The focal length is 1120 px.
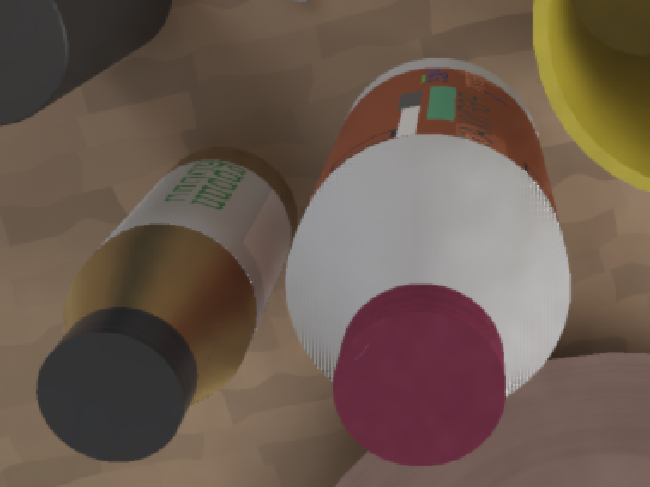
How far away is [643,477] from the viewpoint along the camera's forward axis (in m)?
0.357

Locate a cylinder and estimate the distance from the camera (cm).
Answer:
(26,16), 24.2 cm

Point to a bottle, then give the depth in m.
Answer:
[429,261], 0.206 m

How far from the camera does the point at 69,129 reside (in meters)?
0.345

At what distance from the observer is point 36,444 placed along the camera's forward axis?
38.3 centimetres

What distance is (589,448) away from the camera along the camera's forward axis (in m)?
0.354

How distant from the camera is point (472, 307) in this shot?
195 mm

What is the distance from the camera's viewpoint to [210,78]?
1.096 ft

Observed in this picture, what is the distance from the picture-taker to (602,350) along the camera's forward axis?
34.8cm

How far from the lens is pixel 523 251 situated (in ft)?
0.711
